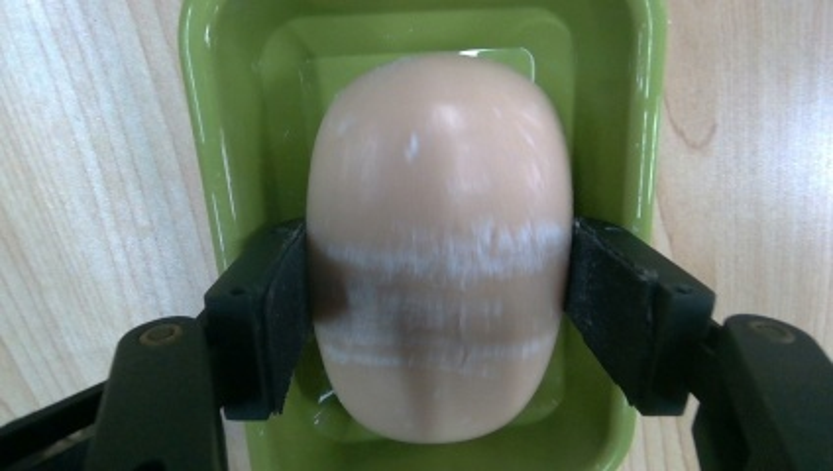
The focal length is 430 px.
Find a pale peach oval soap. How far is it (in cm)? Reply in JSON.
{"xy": [441, 195], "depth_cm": 7.0}
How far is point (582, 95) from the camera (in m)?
0.097
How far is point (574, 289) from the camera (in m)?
0.084
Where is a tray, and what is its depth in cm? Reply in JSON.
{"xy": [274, 53], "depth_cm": 10.3}
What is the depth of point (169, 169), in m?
0.114
